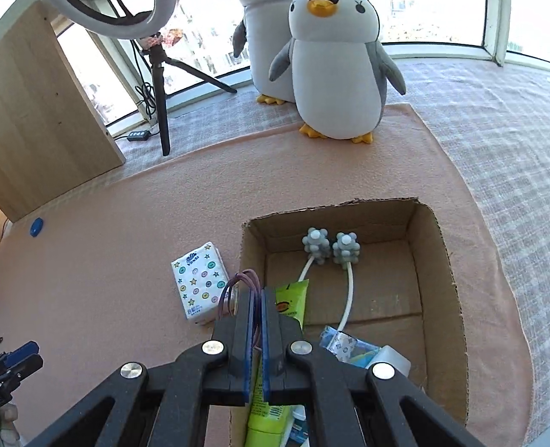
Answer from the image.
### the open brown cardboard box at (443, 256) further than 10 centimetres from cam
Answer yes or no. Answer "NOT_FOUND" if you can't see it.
yes

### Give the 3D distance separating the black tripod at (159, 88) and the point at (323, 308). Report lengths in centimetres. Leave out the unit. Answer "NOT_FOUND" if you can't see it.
41.5

